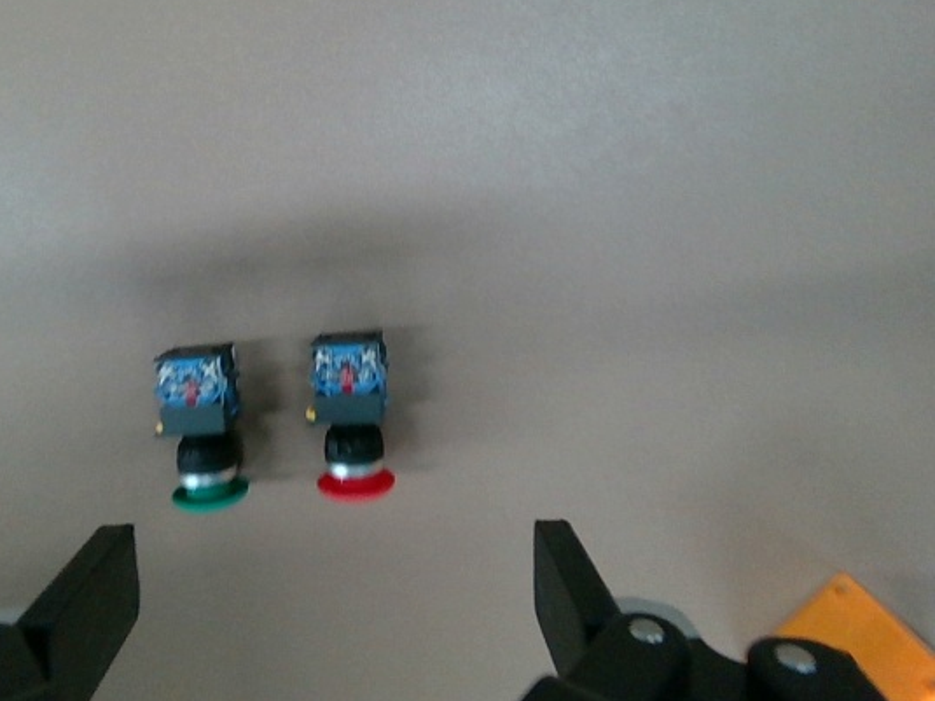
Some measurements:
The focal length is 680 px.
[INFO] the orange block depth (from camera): 32.6 centimeters
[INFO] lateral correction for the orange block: right
